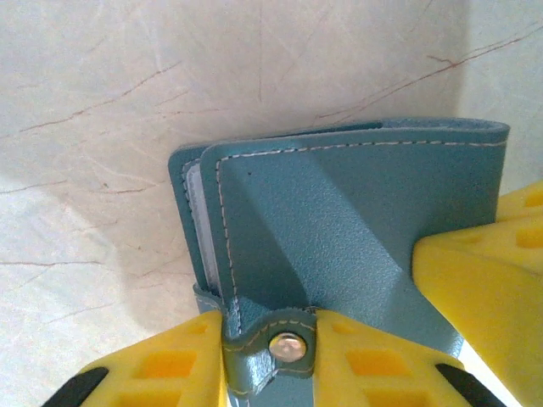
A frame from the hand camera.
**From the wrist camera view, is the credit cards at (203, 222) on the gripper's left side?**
Yes

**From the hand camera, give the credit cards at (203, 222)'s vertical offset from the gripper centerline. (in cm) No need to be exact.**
up: 3

